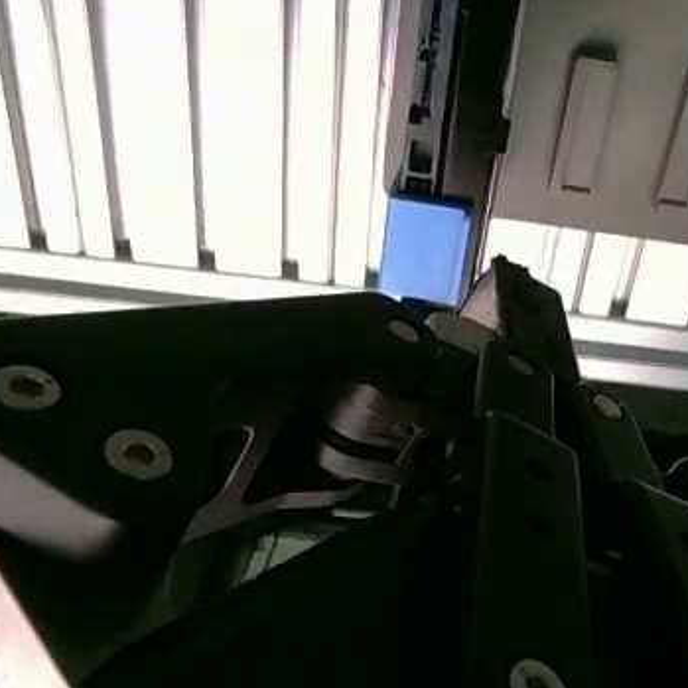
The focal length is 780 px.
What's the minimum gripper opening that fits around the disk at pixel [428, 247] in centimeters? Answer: Around 2.2 cm
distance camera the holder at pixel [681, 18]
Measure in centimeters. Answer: Around 30.1 cm
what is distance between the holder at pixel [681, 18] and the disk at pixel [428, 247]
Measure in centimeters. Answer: Around 17.7 cm
